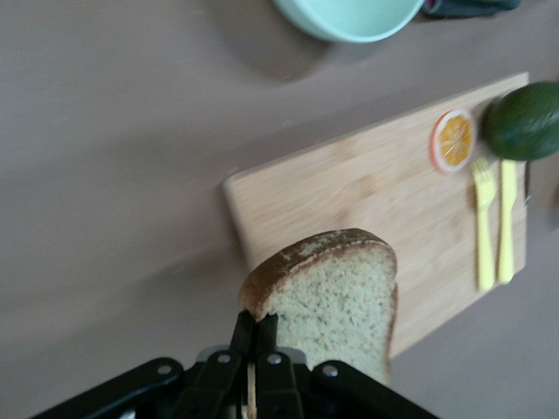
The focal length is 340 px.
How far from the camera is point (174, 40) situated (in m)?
0.215

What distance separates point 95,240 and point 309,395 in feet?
0.585

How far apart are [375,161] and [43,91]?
23.7 cm

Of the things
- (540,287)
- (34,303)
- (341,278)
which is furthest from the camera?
(540,287)

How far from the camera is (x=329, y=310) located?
0.192 m

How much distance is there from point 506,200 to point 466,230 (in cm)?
6.2

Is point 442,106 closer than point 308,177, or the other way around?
point 308,177

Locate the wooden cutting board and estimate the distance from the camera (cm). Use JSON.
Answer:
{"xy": [376, 188], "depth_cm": 29.2}

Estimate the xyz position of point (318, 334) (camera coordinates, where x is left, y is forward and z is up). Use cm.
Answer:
(-2.1, 19.3, -7.1)

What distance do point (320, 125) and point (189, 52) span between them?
11.1cm

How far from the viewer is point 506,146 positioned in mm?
298

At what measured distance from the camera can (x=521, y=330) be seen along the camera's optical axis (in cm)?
47.4

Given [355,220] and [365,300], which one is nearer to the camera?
[365,300]

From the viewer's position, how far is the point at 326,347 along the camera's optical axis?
200 mm

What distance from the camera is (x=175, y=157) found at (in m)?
0.231

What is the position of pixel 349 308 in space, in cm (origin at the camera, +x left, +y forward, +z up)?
(-4.0, 20.0, -5.8)

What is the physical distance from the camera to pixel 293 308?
17.6 centimetres

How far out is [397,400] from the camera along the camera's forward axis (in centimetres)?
9.5
